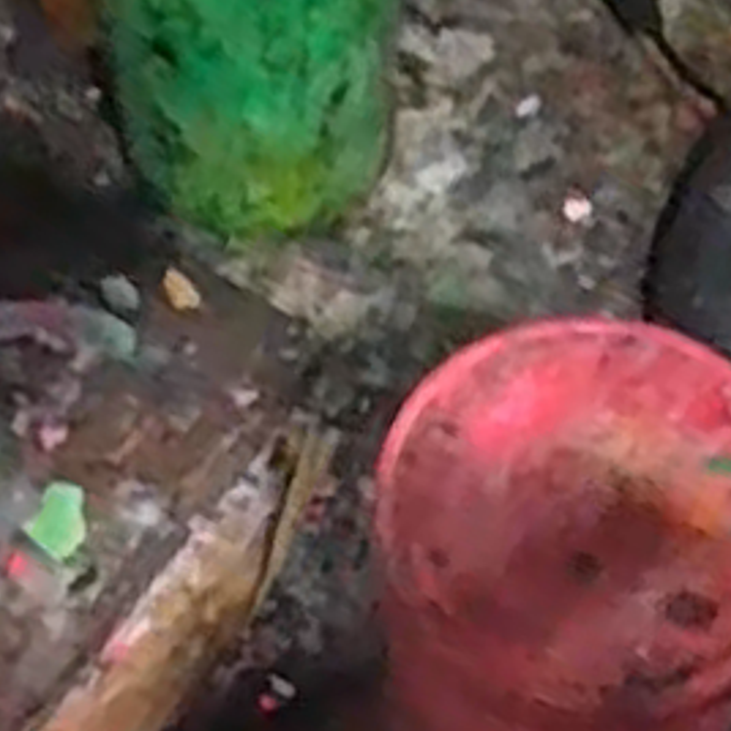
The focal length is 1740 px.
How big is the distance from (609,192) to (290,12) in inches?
7.72

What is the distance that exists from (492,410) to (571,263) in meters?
0.267

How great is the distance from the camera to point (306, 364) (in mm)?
762

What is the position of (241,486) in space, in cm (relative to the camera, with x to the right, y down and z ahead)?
(-5.1, 5.1, 72.9)

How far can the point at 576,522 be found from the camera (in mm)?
526

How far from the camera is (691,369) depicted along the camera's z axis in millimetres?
548

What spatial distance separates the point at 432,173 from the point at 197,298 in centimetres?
13.9

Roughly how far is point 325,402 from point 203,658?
127 mm

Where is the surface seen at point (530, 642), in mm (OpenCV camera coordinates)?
(48, 81, 502)

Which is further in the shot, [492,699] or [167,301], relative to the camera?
[167,301]

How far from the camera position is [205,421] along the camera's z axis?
74.0 cm

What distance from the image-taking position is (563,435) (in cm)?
54.0

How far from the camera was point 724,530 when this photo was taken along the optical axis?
52.1 centimetres

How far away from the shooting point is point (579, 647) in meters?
0.492

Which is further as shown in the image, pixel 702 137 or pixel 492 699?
pixel 702 137

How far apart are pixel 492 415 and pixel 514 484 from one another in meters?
0.024

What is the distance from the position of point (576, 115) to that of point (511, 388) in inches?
13.43

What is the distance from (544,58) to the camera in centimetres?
88.3

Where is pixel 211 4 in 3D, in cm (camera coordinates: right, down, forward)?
(-5.8, -13.8, 69.4)

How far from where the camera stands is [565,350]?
55.4 cm
